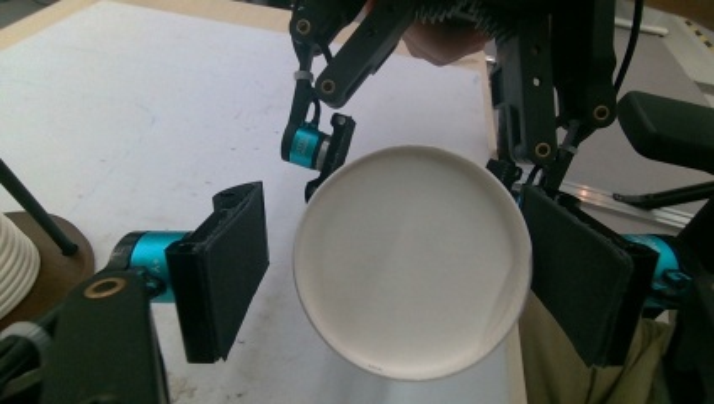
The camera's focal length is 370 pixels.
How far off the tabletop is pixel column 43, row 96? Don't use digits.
zero millimetres

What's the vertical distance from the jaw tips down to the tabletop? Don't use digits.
one hundred twenty-five millimetres

